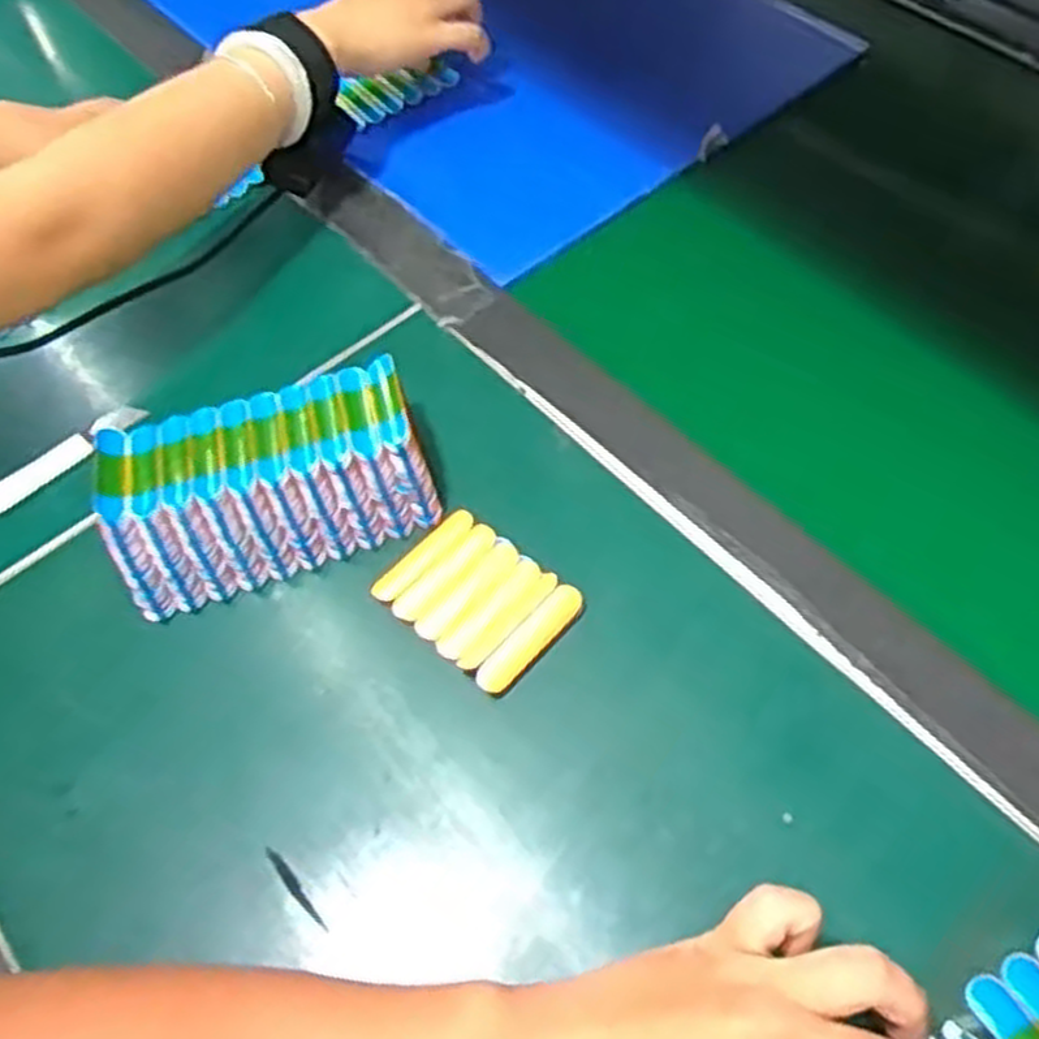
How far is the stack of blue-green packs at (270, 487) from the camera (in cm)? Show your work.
Edges: (101, 540), (417, 432)
Physical span ≈ 16.8 cm
Apparent span = sqrt((417 - 101)^2 + (540 - 432)^2) = 334 px
Focal length ≈ 1020 px
Distance from the camera = focal length * physical span / apparent span = 1020 * 16.8 / 334 = 51.3 cm
